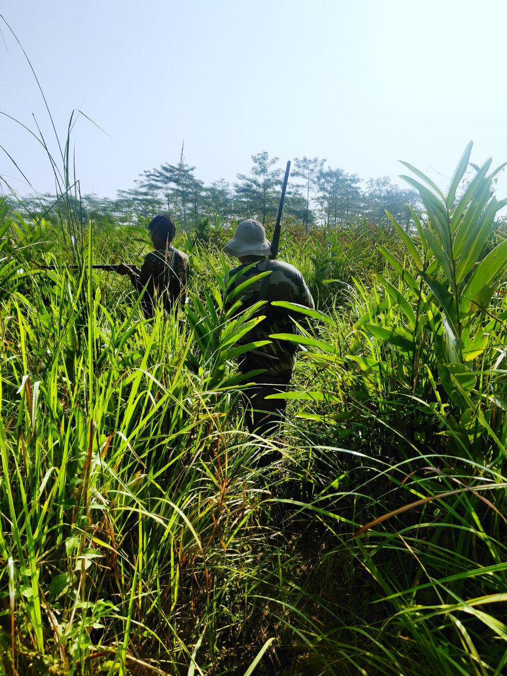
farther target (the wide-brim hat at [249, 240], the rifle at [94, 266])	the rifle
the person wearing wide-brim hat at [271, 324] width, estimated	0.5 m
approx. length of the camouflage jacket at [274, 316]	0.7 m
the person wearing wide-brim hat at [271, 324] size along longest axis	1.6 m
